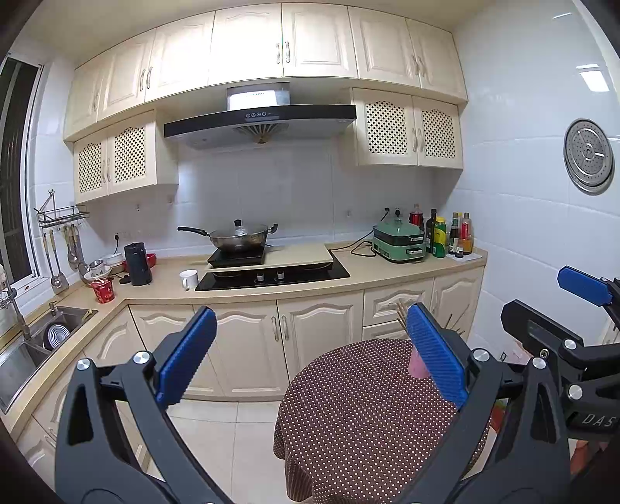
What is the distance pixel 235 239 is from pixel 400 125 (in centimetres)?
106.5

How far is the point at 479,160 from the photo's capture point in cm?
109.2

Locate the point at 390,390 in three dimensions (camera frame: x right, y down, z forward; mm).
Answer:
(210, 400, 518)

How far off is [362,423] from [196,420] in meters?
1.120

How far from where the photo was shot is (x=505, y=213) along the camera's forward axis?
37.53 inches

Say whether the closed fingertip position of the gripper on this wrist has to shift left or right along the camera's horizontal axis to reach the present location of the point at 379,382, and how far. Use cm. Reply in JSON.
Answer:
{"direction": "right", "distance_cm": 18.9}

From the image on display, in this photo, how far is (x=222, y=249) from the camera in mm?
1159

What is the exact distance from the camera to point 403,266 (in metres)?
1.178

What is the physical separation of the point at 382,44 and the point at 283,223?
4.059 ft

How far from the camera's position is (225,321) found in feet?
3.272

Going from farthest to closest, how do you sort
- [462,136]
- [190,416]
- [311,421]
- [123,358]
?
[462,136]
[190,416]
[123,358]
[311,421]

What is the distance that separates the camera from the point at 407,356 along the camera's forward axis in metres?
0.640

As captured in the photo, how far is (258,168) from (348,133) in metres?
0.577

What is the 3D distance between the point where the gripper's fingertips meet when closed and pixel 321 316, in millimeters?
976

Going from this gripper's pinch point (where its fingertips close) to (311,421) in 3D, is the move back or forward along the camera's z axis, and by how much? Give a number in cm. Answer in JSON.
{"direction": "forward", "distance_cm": 31.7}

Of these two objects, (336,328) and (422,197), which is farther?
(422,197)

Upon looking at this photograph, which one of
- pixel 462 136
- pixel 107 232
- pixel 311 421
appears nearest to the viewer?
pixel 311 421

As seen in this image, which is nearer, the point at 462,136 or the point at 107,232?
the point at 462,136

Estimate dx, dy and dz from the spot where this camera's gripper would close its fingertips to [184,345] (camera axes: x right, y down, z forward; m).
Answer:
(-0.052, 0.009, -0.049)

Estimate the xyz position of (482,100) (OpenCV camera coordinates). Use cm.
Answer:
(97.2, -78.8, 92.0)

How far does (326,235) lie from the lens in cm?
155.3

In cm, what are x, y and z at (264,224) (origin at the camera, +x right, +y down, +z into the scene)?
(-29.5, -9.6, 148.9)

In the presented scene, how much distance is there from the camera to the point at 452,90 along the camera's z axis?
101.2cm

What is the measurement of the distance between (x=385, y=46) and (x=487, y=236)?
3.942 ft

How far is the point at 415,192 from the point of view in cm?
155.1

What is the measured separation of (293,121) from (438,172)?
3.790 ft
